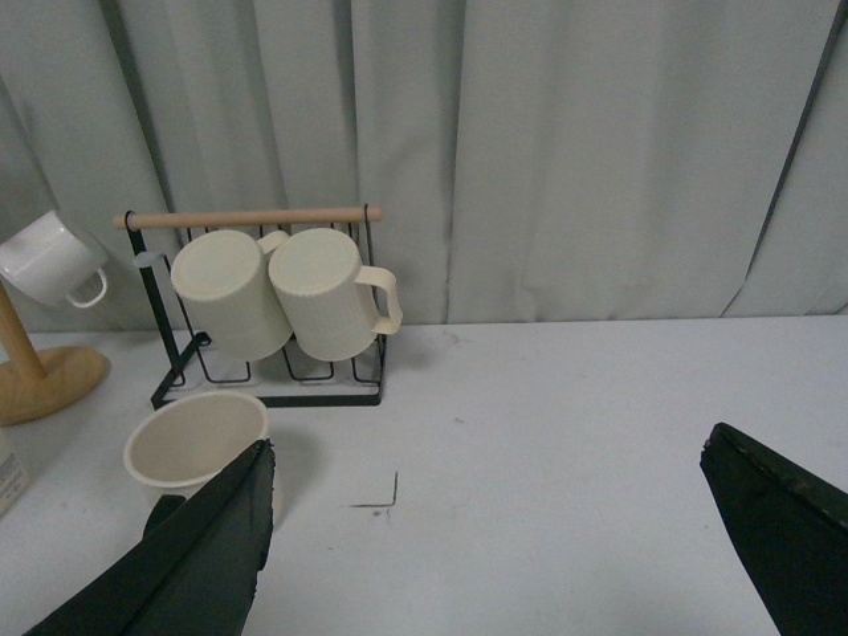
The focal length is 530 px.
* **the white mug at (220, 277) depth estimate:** 41.6 cm.
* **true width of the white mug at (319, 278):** 8.6 cm.
